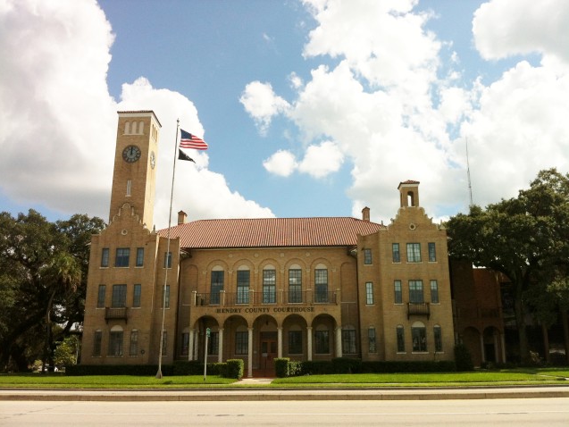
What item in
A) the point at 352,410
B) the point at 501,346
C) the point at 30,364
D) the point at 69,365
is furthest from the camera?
the point at 30,364

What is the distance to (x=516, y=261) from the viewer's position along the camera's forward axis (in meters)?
39.5

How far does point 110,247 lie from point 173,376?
509 inches

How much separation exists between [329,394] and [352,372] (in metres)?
15.4

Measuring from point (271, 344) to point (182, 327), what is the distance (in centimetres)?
712

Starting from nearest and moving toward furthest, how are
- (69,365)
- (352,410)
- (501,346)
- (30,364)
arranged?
(352,410), (69,365), (501,346), (30,364)

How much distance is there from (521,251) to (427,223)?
7.20 meters

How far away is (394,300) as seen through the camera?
3869 cm

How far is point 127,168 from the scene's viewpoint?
4411 cm

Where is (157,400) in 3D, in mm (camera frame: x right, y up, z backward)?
(-4951, -7306, -19964)

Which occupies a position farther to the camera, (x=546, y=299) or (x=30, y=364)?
(x=30, y=364)

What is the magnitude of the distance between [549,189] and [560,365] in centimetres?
1400

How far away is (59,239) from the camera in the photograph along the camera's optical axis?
46201 millimetres

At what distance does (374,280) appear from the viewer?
3963 centimetres

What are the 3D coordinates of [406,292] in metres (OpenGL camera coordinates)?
(9.26, -5.99, -38.73)

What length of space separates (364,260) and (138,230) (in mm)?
18247

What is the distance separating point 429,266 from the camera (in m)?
39.2

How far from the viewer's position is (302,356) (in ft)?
131

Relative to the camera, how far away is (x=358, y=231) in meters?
43.4

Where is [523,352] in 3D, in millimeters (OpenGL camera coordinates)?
(18922, -10982, -40453)

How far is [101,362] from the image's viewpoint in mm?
38706

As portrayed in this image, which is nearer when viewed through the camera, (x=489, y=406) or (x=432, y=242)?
(x=489, y=406)

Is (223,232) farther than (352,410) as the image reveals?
Yes
